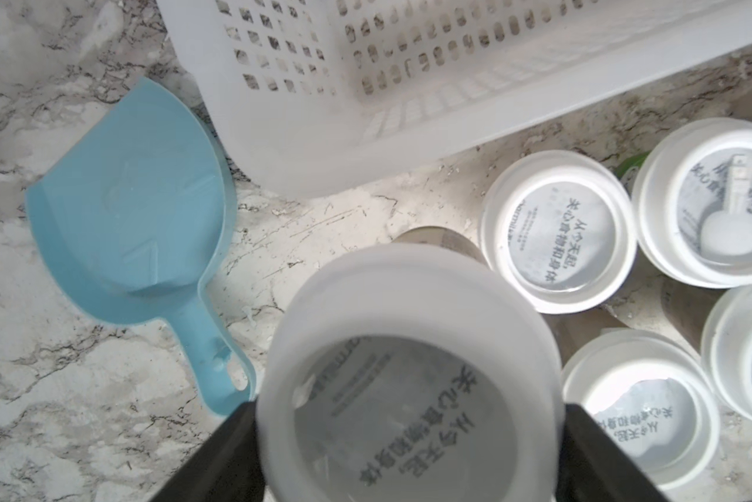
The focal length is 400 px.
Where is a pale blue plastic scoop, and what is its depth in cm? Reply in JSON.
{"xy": [132, 207], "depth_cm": 27.4}
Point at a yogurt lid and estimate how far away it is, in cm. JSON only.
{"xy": [555, 224], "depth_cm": 17.8}
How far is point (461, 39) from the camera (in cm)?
24.0
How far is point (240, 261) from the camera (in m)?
0.275
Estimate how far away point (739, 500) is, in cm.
26.1
